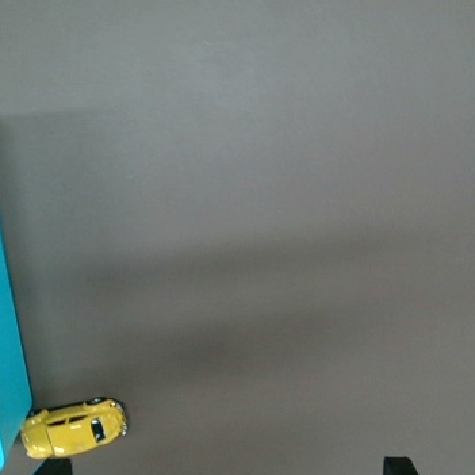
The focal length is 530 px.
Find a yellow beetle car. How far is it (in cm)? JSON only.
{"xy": [66, 431], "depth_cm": 53.2}
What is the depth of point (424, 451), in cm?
60.4
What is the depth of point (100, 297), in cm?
53.6
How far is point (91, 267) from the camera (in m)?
0.528
